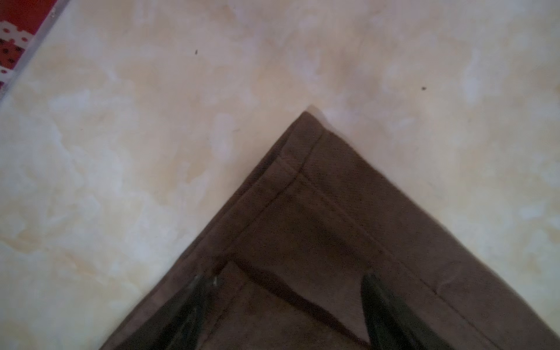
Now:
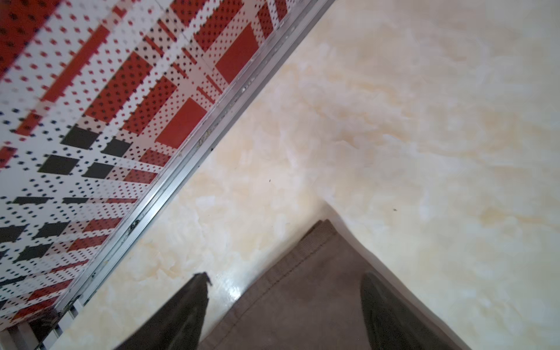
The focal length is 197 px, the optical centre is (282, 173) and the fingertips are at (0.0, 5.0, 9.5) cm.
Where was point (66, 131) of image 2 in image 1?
out of view
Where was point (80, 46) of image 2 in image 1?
out of view
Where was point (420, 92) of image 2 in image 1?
out of view
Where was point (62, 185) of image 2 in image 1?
out of view
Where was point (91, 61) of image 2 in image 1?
out of view
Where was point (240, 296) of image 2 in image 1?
[164, 274]
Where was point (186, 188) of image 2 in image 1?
[26, 80]
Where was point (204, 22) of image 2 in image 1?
out of view
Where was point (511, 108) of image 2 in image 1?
out of view
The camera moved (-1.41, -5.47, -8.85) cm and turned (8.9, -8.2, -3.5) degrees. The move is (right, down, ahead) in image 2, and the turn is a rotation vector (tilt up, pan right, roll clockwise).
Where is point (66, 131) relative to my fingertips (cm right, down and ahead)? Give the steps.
Same point in image 1: out of view, so can't triangulate
Estimated depth ≈ 17.0 cm
Right of the camera ≈ -18.8 cm
Down from the camera ≈ -3.4 cm
From the fingertips = (right, down, depth) - fingertips = (-18.8, -3.4, 17.0) - (0.0, 5.0, 9.5) = (-18.8, -8.4, 7.5) cm
Would closing now pinch that exact spot? no
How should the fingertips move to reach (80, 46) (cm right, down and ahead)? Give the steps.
Same point in image 1: out of view, so can't triangulate
Estimated depth ≈ 14.4 cm
Right of the camera ≈ -14.9 cm
Down from the camera ≈ -8.7 cm
From the fingertips = (right, down, depth) - fingertips = (-14.9, -8.7, 14.4) - (0.0, 5.0, 9.5) = (-14.9, -13.7, 4.9) cm
Would closing now pinch that exact spot? no
